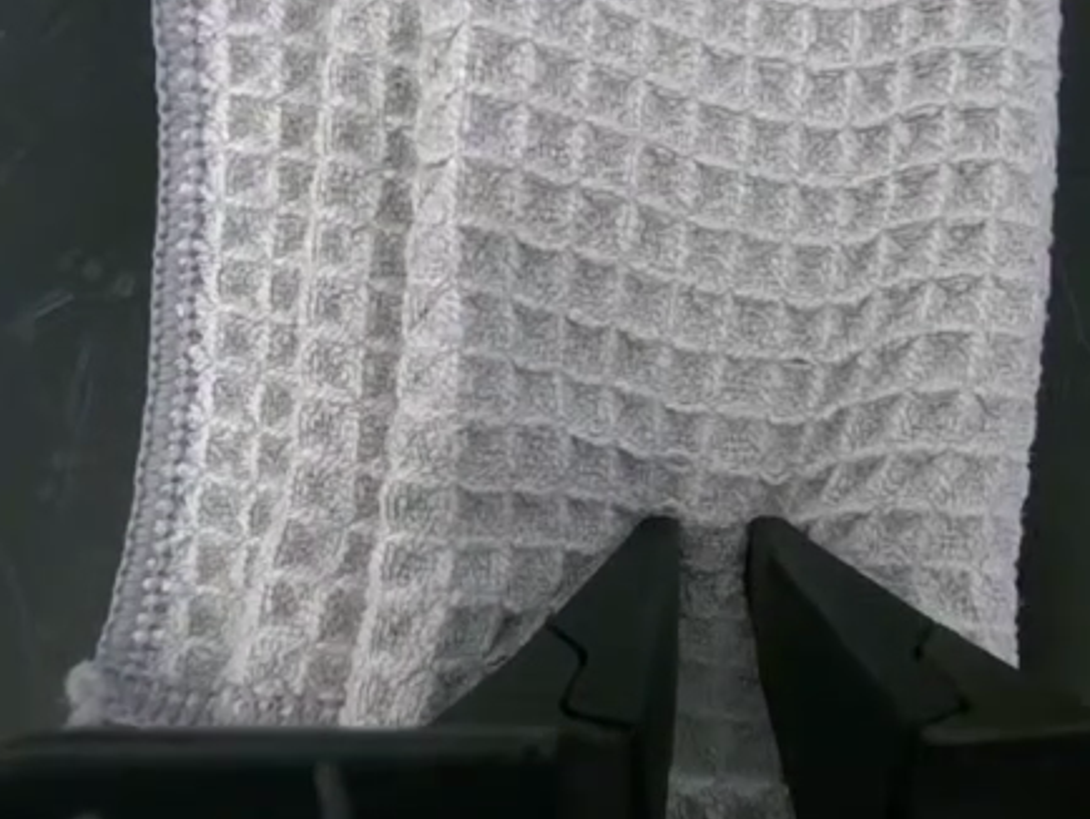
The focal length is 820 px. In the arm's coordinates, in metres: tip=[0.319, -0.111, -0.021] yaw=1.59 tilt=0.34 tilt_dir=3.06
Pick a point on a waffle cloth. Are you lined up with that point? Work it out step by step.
Waffle cloth: at (586, 290)
Going straight down, the gripper lands at: (720, 564)
Offset right in the image ≈ -0.017 m
Offset up in the image ≈ 0.035 m
Image right, in the arm's axes = (cos(yaw), sin(yaw)) = (cos(1.59), sin(1.59)) = (-0.019, 1.000)
Image up, in the arm's axes = (-sin(yaw), cos(yaw)) = (-1.000, -0.019)
Move = offset right * image right + offset up * image up = -0.017 * (-0.019, 1.000) + 0.035 * (-1.000, -0.019) = (-0.035, -0.018) m
Target = tip + move = (0.319, -0.111) + (-0.035, -0.018) = (0.284, -0.129) m
Distance to move = sqrt((-0.035)^2 + (-0.018)^2) = 0.039 m
Lined up (within 0.02 m)? 0.039 >= 0.02, so no
